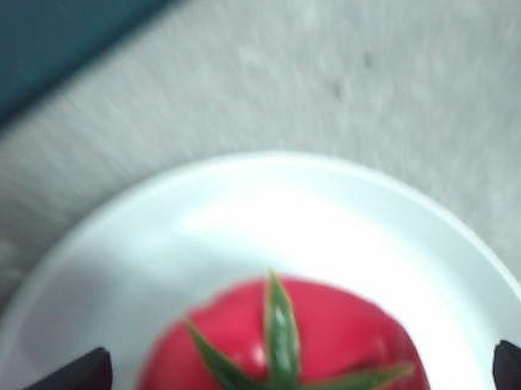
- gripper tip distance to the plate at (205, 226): 9.1 cm.
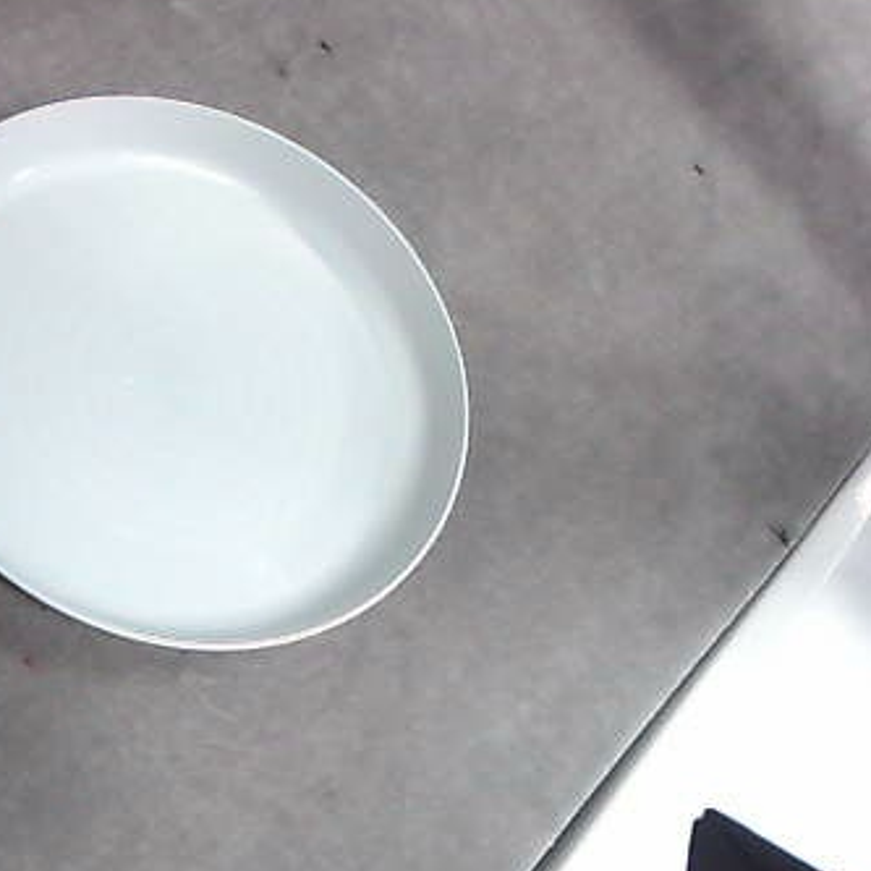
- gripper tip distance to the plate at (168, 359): 27.0 cm.
